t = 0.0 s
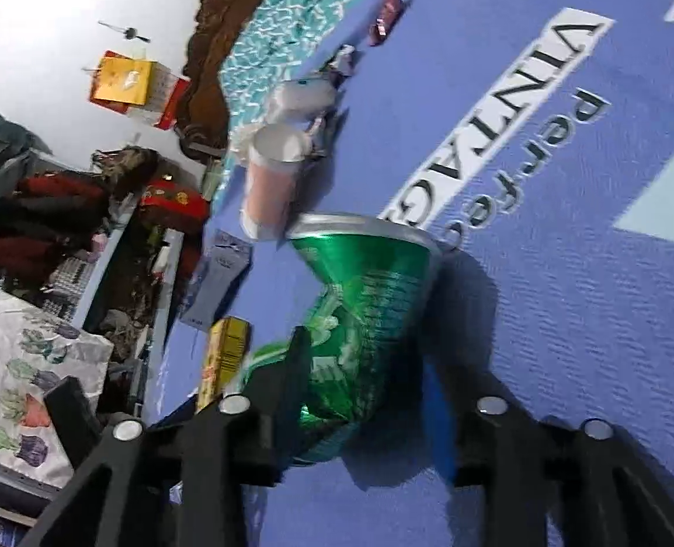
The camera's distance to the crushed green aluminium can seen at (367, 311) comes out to 0.118 meters.
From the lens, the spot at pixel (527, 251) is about 0.106 meters away.
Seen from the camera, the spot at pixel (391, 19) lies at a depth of 0.313 meters.
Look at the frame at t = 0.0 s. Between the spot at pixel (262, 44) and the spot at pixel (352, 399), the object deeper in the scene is the spot at pixel (262, 44).
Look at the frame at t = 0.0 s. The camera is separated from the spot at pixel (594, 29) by 0.092 meters.
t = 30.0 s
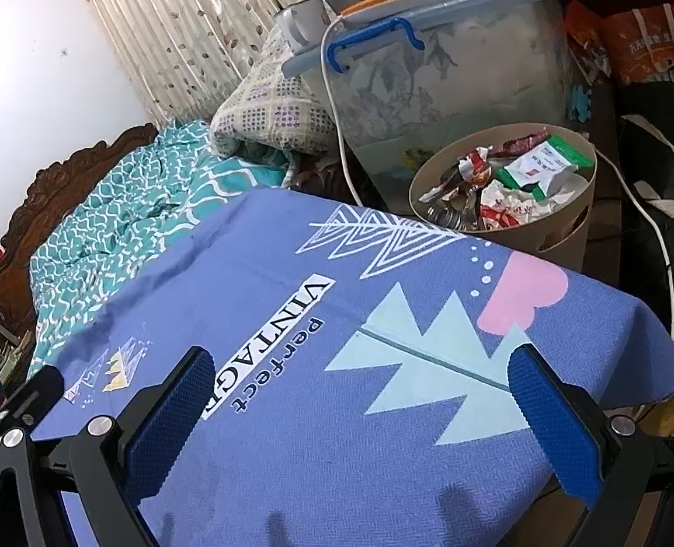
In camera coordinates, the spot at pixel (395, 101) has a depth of 0.516 meters.
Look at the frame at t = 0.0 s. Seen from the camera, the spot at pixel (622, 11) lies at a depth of 0.079 meters.
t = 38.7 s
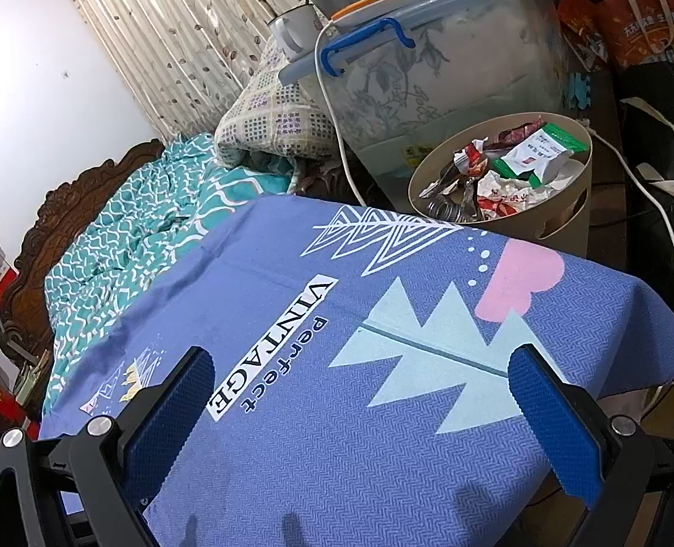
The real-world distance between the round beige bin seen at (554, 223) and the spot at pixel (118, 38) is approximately 2.686 meters.
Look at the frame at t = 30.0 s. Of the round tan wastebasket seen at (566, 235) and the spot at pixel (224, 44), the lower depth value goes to the round tan wastebasket seen at (566, 235).
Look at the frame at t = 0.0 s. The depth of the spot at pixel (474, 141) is 0.144 meters.
